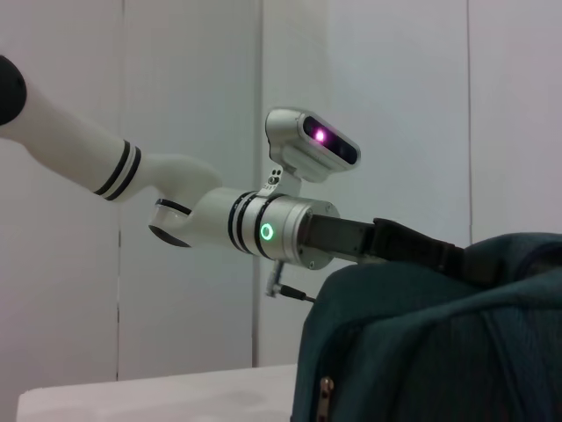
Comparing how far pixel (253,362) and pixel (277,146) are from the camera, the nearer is pixel (277,146).
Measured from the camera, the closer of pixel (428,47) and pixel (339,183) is pixel (428,47).
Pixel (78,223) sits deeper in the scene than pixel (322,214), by 927 millimetres.
